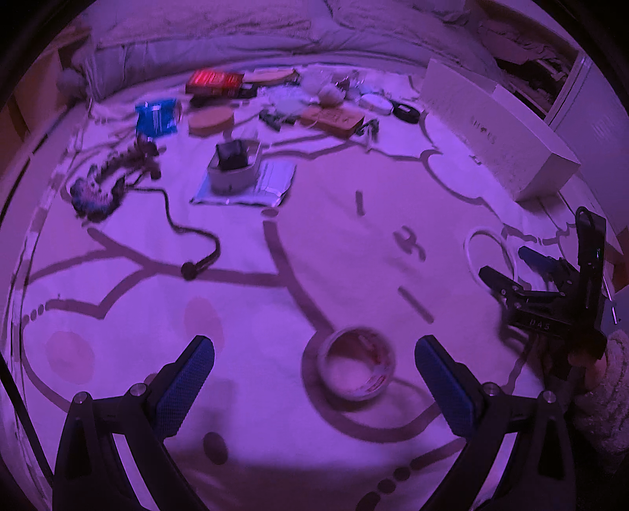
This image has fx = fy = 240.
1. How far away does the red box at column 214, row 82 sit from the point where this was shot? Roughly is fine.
11 in
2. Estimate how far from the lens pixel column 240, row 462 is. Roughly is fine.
4 in
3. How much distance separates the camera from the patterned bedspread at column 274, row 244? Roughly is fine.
7 in
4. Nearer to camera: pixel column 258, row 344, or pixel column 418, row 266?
pixel column 258, row 344
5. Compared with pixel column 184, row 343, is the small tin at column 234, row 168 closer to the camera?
no
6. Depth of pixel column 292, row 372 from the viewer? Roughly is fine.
6 in
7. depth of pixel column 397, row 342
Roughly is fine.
6 in
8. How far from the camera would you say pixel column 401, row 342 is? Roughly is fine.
6 in
